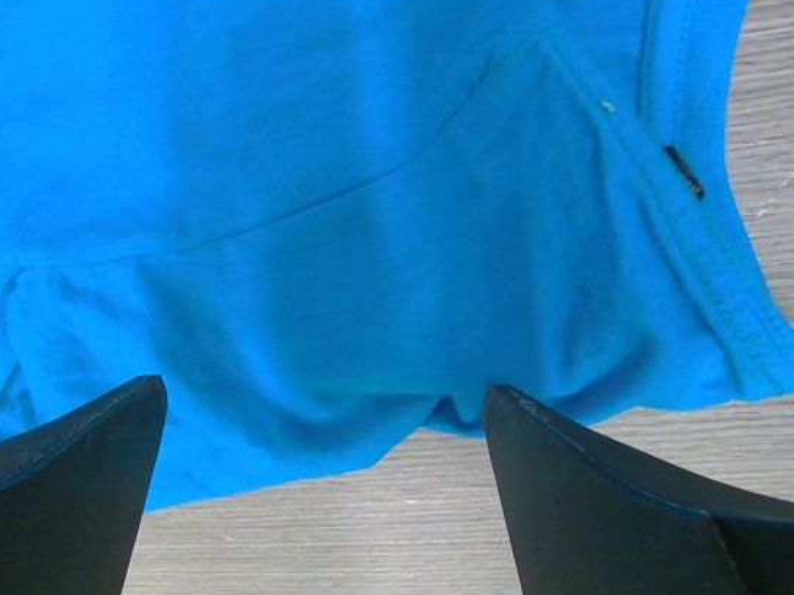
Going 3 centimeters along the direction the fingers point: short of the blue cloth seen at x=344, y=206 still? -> yes
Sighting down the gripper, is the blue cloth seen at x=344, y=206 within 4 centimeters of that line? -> yes
